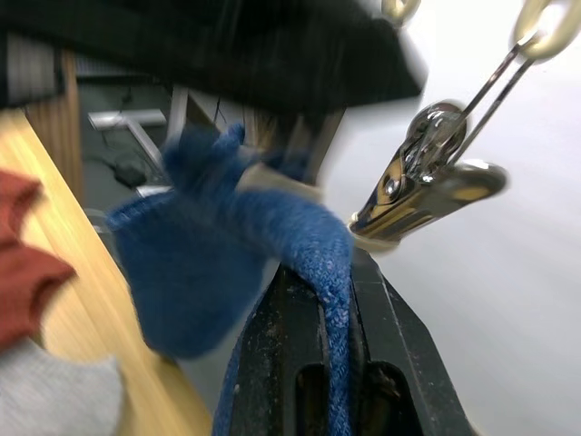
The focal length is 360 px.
The surface at (69, 341) is farther from the camera than the surface at (248, 76) by 16.6cm.
The surface at (253, 228) is farther from the camera than the surface at (311, 303) by 2.1cm.
The surface at (179, 417) is farther from the camera than the surface at (318, 332) by 15.9cm.
Looking through the camera, the surface at (103, 369) is about 21.6cm away.
The distance of the surface at (179, 417) from the surface at (69, 341) is about 8.9cm.
The surface at (248, 76) lies at a distance from the surface at (318, 332) of about 4.8cm.
